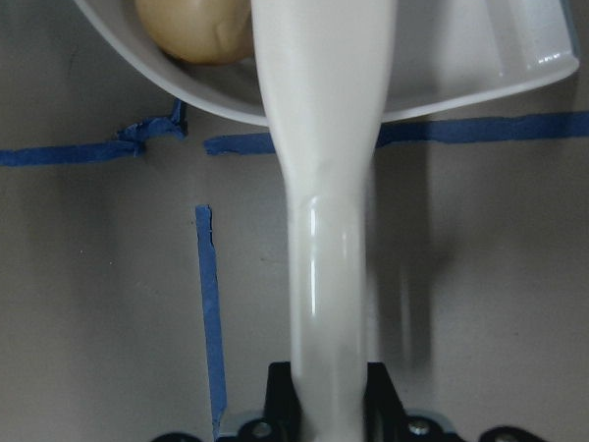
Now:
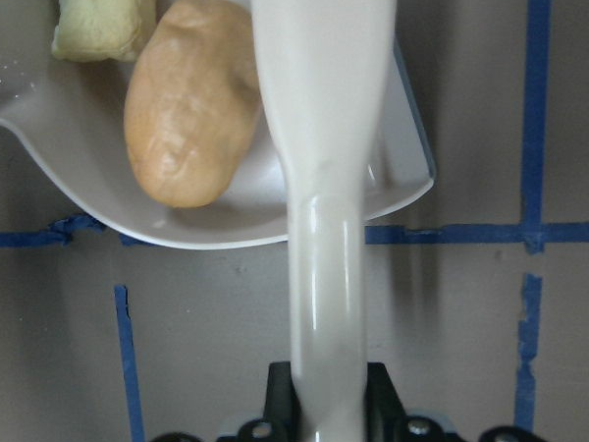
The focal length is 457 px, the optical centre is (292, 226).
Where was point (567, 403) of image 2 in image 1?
out of view
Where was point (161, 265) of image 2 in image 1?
[256, 178]
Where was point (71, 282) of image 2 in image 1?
[142, 203]
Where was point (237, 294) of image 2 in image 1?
hidden
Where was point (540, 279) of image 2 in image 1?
out of view
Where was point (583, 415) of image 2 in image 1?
out of view
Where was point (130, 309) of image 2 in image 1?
[214, 236]
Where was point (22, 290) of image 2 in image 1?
[83, 215]
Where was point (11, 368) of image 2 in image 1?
[68, 312]
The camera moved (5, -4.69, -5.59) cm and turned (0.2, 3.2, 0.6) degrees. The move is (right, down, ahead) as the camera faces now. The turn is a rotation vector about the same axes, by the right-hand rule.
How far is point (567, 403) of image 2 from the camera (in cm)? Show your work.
In image 1: out of view, so can't triangulate
Depth ≈ 24.2 cm
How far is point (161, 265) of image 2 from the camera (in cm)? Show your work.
In image 1: (256, 178)
Lens distortion: small
Without the rotation = (256, 178) rotated by (-0.2, -3.2, -0.6) degrees = (230, 180)
Disparity in y = 180 - 265 = -85 px
Pixels from centre = 180 - 226 = -46 px
Depth = (focal length * move down - pixels from centre * move ahead) / disparity = (457 * (-4.69) - (-46) * (-5.59)) / (-85) = (-2143.33 - 257.14) / (-85) = -2400.47 / (-85) = 28.2 cm
